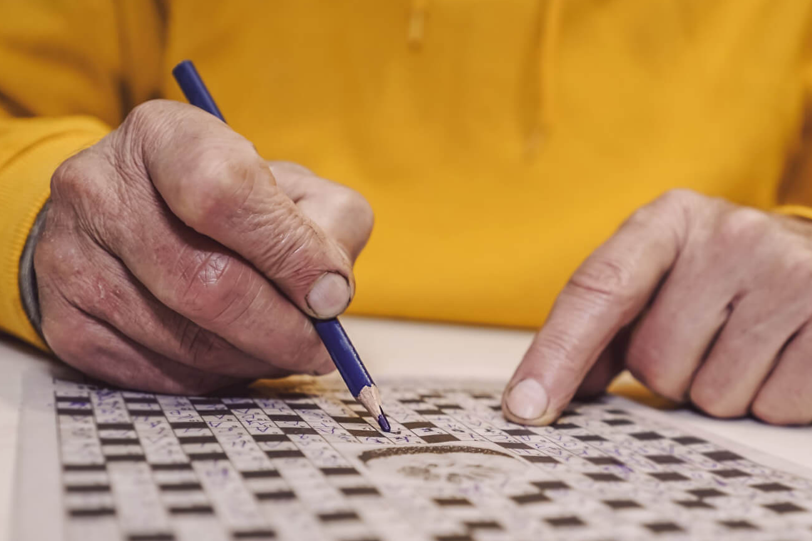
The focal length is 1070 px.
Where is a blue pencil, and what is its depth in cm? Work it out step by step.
Position in the image: (323, 328)
Edges: (179, 63), (387, 429)
Span in the image = √((387 - 179)² + (429 - 63)²) = 421 px
Real span ≈ 13.5 cm
Depth = focal length · real span / span in the image = 1070 · 13.5 / 421 = 34.3 cm
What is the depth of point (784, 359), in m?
0.391
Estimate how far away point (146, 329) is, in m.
0.346
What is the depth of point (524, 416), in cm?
35.4
